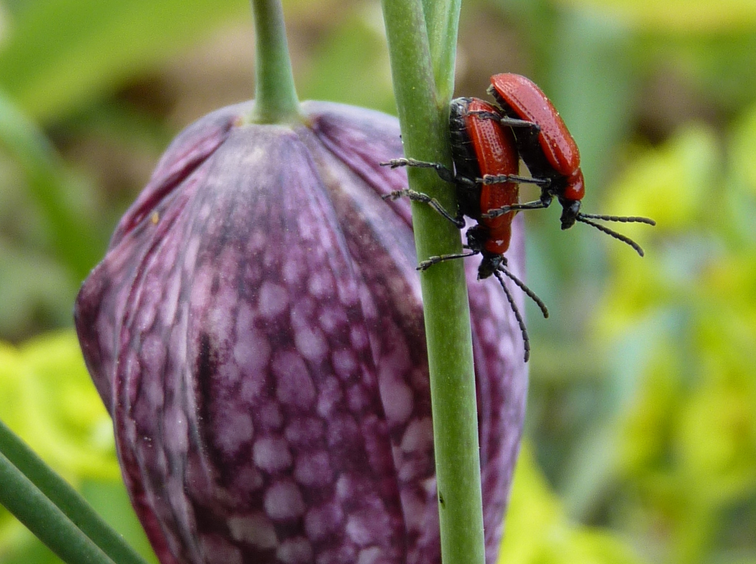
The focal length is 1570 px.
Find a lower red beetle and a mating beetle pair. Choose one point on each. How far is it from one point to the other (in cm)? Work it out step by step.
Lower red beetle: pixel (478, 195), depth ≈ 6.5 cm
Mating beetle pair: pixel (499, 175), depth ≈ 6.5 cm
Difference across the image ≈ 0.1 cm
Depth difference = 6.5 - 6.5 = 0.0 cm
Distance = sqrt(difference across the image^2 + depth difference^2) = sqrt(0.1^2 + 0.0^2) = 0.1 cm
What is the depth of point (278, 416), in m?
0.068
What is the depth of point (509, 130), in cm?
6.8
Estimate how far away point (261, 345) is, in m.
0.068
